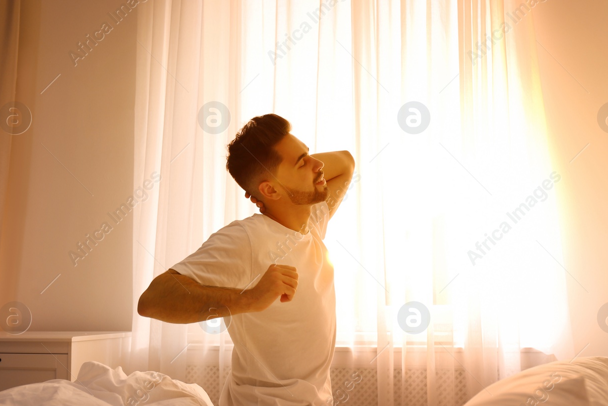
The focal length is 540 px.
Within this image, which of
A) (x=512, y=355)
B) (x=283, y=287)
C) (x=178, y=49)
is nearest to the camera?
(x=283, y=287)

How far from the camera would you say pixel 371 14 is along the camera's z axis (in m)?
2.94

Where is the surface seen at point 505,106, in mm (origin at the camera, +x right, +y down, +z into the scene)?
(1042, -498, 2788)

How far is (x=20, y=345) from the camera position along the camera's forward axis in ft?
8.22

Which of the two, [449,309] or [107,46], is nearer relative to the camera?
[449,309]

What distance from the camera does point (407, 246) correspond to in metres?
2.73

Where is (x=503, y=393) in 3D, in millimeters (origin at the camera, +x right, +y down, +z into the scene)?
(198, 188, 526)

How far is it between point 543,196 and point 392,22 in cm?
122

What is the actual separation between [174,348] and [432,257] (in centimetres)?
141

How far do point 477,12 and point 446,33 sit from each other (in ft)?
0.61

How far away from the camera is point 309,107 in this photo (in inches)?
116

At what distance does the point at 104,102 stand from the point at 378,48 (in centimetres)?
165

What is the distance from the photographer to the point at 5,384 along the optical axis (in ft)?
8.25

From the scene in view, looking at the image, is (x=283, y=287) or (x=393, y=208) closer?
(x=283, y=287)

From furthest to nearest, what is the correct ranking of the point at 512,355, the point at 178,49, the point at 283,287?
the point at 178,49, the point at 512,355, the point at 283,287

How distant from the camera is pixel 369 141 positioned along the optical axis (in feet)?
9.29

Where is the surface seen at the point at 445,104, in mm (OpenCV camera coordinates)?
(741, -515, 2830)

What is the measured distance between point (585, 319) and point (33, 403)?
2574 millimetres

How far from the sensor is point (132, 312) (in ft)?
9.85

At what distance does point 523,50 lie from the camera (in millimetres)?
2799

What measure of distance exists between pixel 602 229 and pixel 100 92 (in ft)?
9.61

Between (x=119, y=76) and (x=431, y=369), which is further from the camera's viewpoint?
(x=119, y=76)

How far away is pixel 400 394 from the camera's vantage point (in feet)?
8.62
